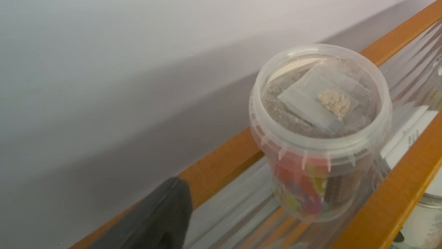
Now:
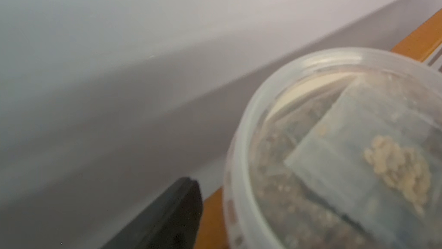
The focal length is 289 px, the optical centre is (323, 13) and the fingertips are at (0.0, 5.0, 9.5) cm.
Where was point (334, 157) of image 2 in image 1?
[302, 96]
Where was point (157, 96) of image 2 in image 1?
[194, 84]
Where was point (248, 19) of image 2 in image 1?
[258, 29]
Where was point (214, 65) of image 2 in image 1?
[233, 63]
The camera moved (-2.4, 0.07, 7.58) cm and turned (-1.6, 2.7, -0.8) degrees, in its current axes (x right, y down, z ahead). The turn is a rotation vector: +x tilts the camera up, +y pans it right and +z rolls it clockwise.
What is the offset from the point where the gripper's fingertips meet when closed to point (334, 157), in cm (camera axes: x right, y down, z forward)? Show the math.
Match in image 1: (302, 96)
Lens distortion: small
Corrected for the turn = (302, 96) rotated by (1.6, -2.7, 0.8) degrees = (287, 87)
Parallax in y = 87 - 157 = -70 px
Pixels from centre = 87 - 13 = 74 px
Depth = (focal length * move down - pixels from centre * move ahead) / parallax = (289 * 0.07 - 74 * 7.58) / (-70) = (20.23 - 560.92) / (-70) = -540.69 / (-70) = 7.7 cm
Right of the camera ~ 0.3 cm
Down from the camera ~ 3.6 cm
Offset = (right, down, depth) - fingertips = (0.3, 3.6, 7.7) - (0.0, 5.0, 9.5) = (0.3, -1.4, -1.8) cm
Between the fingers? no
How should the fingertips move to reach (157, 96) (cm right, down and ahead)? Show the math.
Match in image 1: (194, 84)
Lens distortion: small
Corrected for the turn = (194, 84) rotated by (1.6, -2.7, 0.8) degrees = (177, 75)
Parallax in y = 75 - 96 = -21 px
Pixels from centre = 75 - 13 = 62 px
Depth = (focal length * move down - pixels from centre * move ahead) / parallax = (289 * 0.07 - 62 * 7.58) / (-21) = (20.23 - 469.96) / (-21) = -449.73 / (-21) = 21.4 cm
Right of the camera ~ -12.3 cm
Down from the camera ~ 5.7 cm
Offset = (right, down, depth) - fingertips = (-12.3, 5.7, 21.4) - (0.0, 5.0, 9.5) = (-12.3, 0.7, 11.9) cm
Between the fingers? no
